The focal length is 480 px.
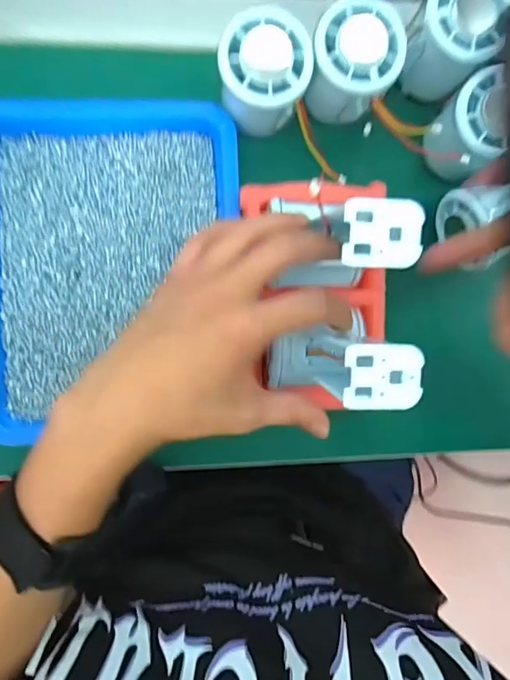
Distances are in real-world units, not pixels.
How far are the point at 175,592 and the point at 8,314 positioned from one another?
8.56 inches

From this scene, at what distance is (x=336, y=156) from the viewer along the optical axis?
1.190ft

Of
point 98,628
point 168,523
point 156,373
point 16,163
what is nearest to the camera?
point 156,373

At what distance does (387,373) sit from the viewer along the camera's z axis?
0.193 metres

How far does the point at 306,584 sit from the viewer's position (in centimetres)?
30.0

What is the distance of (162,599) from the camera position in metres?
0.315

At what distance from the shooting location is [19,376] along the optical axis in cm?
32.0

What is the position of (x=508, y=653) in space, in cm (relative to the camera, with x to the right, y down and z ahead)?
(33.2, 41.2, 62.7)

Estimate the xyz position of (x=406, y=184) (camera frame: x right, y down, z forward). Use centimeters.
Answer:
(11.2, -11.4, 35.8)

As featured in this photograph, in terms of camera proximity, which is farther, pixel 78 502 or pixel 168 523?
pixel 168 523

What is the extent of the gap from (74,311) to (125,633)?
0.658 ft

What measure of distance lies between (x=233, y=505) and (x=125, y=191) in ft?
0.819

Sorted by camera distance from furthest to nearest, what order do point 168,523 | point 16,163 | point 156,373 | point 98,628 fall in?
point 168,523 > point 16,163 > point 98,628 > point 156,373

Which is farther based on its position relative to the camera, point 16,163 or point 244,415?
point 16,163

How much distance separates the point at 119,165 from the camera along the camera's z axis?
0.331m

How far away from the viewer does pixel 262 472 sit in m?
0.395

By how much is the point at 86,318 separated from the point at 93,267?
3.5cm

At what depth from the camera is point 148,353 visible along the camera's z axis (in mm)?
232

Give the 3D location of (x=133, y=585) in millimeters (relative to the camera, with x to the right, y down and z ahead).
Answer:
(-81, 164, 318)

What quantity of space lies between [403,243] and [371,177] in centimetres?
18.9

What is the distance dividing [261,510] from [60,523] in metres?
0.189

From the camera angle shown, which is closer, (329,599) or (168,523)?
(329,599)

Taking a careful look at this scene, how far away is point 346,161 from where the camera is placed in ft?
1.192
